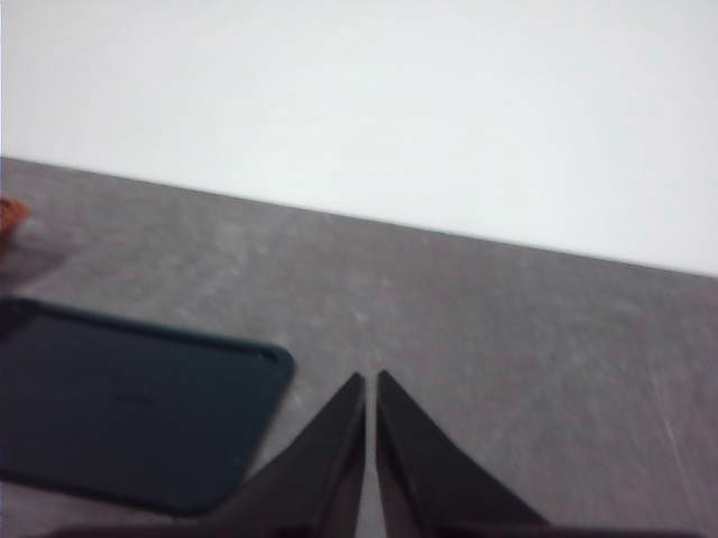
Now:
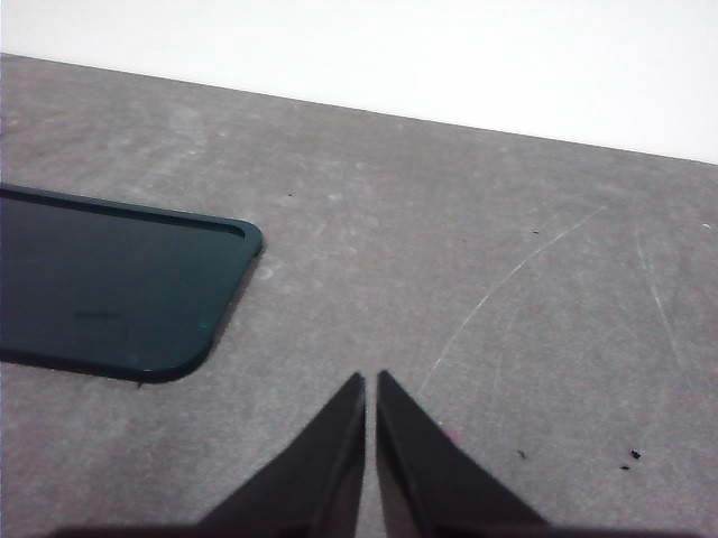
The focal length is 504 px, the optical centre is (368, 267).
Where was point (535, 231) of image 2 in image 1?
[552, 355]
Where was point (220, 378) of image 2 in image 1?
hidden
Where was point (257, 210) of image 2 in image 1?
[290, 332]
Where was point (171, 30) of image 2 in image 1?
[221, 154]
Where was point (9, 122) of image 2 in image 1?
[74, 241]
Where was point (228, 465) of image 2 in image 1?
out of view
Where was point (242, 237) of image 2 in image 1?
[275, 362]
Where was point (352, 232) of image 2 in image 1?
[376, 355]
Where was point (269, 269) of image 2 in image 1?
[298, 397]
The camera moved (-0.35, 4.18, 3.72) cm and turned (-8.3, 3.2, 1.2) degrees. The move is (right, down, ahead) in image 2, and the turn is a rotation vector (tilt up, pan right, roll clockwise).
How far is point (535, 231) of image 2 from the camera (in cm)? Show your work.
Same point in image 1: (552, 355)
Lens distortion: small
With the camera's turn undone = (552, 355) rotated by (8.3, -3.2, -1.2) degrees = (519, 277)
Parallax in y = 277 − 231 = 46 px
Pixels from centre = 277 − 267 = 10 px
Depth = (focal length × move down − pixels from centre × move ahead) ÷ parallax = (504 × 4.18 − 10 × 3.72) ÷ 46 = (2106.72 − 37.2) ÷ 46 = 2069.52 ÷ 46 = 45.0 cm
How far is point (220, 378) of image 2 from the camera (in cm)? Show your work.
Same point in image 1: hidden, so can't triangulate
Estimated depth ≈ 26.8 cm
